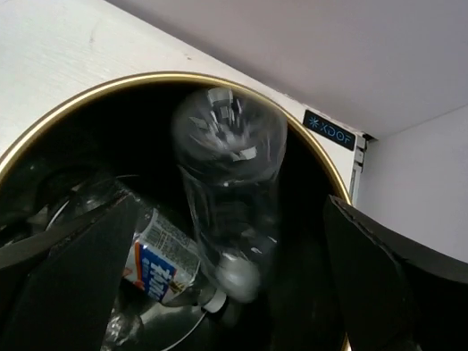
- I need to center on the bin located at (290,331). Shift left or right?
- right
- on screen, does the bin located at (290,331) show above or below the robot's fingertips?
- below
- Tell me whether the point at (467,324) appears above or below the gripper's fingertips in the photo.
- below
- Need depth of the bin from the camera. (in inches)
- 10.0 inches
